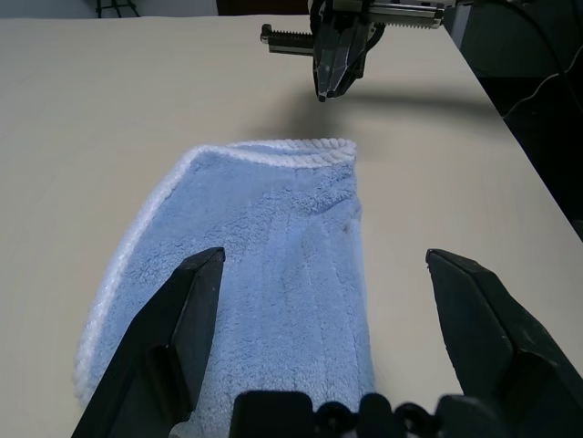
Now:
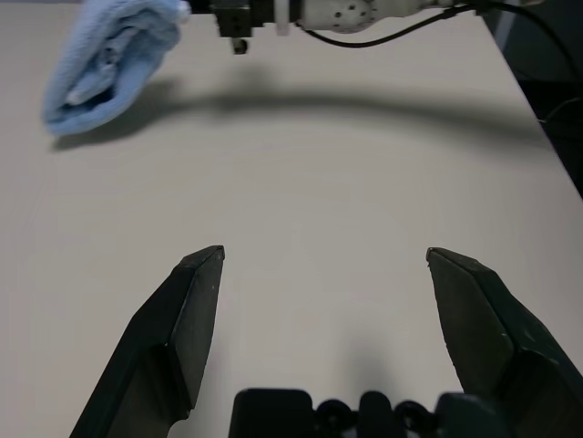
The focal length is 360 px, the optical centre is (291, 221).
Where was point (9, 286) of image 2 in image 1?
out of view
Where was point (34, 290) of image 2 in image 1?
out of view
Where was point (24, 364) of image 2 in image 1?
out of view
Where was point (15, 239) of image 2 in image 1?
out of view
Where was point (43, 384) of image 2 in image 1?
out of view
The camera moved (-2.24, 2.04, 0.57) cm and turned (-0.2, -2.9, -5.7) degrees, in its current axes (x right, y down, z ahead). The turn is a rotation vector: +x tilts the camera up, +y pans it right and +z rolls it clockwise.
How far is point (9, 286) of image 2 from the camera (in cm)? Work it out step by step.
In image 1: out of view, so can't triangulate
Estimated depth ≈ 21.4 cm
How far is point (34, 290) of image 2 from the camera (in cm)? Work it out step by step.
In image 1: out of view, so can't triangulate
Estimated depth ≈ 21.2 cm
